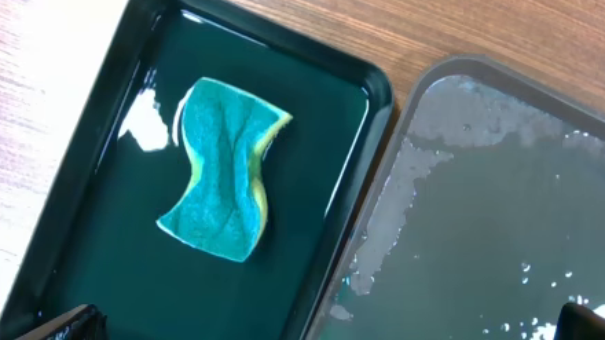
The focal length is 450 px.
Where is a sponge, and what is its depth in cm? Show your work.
Position in the image: (228, 123)
Edges: (201, 250), (239, 89)
Size in pixels = √((239 − 201)² + (250 − 89)²) = 165 px
Actual size ≈ 11.3 cm
Depth = focal length × actual size ÷ size in pixels = 450 × 11.3 ÷ 165 = 30.8 cm
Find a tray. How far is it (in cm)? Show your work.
Position in the image: (208, 313)
Edges: (66, 154), (331, 265)
Size in pixels = √((331 − 66)² + (265 − 154)²) = 287 px
Actual size ≈ 20.0 cm
Depth = focal length × actual size ÷ size in pixels = 450 × 20.0 ÷ 287 = 31.4 cm
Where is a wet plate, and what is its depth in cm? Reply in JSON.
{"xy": [534, 211], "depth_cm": 36.1}
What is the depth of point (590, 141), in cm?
36.5
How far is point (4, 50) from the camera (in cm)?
31.5
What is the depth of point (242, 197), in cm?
30.6
